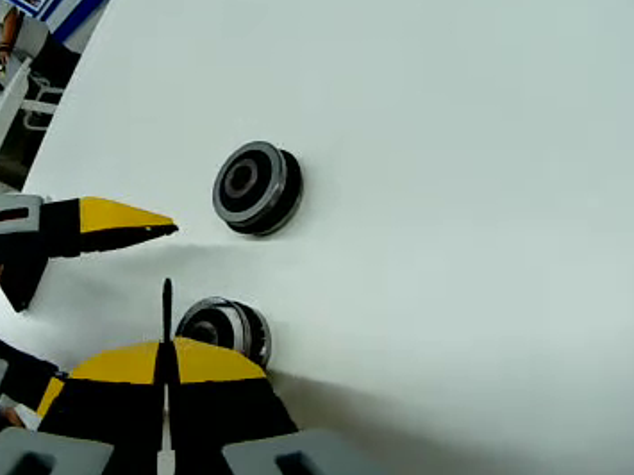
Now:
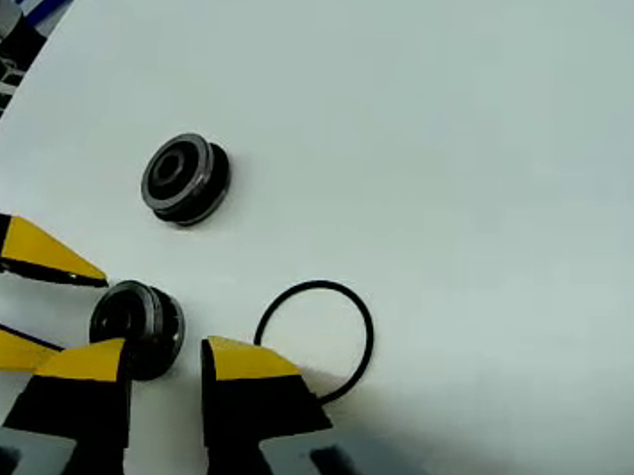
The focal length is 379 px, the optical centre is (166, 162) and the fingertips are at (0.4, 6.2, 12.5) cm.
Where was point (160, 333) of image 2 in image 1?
[248, 348]
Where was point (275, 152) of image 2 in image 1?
[341, 154]
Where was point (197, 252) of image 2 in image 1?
[279, 263]
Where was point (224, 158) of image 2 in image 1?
[295, 164]
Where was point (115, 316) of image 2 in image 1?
[200, 335]
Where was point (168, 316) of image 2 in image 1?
[256, 331]
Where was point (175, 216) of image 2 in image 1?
[253, 228]
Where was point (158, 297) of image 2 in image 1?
[243, 312]
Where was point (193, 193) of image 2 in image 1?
[270, 204]
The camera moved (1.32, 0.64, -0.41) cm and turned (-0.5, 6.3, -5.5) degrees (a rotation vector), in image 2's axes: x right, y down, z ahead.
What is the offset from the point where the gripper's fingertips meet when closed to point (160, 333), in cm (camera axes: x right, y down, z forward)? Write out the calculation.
In image 1: (248, 348)
Lens distortion: too large to triangulate
Depth by eye ≈ 13.7 cm
Right of the camera ≈ -0.2 cm
Down from the camera ≈ 6.6 cm
From the fingertips = (right, down, depth) - fingertips = (-0.2, 6.6, 13.7) - (0.4, 6.2, 12.5) = (-0.6, 0.4, 1.2) cm
Between the fingers? maybe
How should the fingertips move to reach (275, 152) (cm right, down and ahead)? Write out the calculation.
In image 1: (341, 154)
Lens distortion: too large to triangulate
Depth by eye ≈ 16.5 cm
Right of the camera ≈ 4.9 cm
Down from the camera ≈ -0.5 cm
From the fingertips = (right, down, depth) - fingertips = (4.9, -0.5, 16.5) - (0.4, 6.2, 12.5) = (4.5, -6.7, 4.0) cm
Between the fingers? no
